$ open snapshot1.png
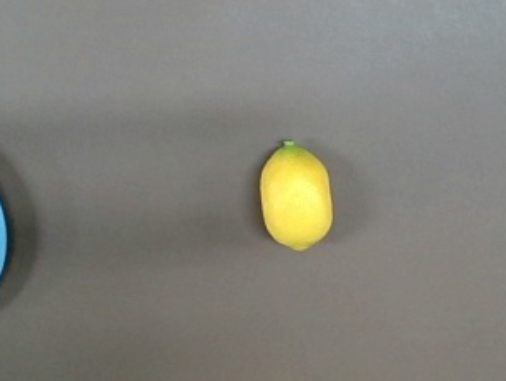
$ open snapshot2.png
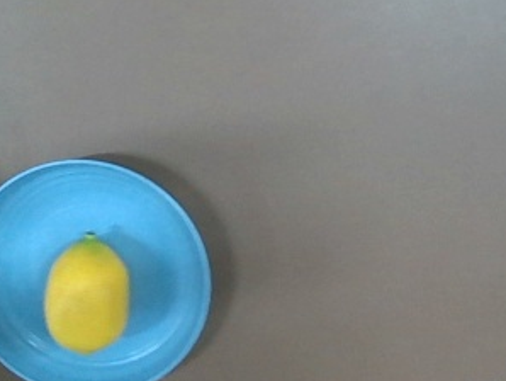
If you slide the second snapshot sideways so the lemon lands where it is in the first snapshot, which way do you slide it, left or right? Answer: right
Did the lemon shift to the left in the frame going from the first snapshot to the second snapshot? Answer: yes
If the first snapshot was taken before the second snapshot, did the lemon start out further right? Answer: yes
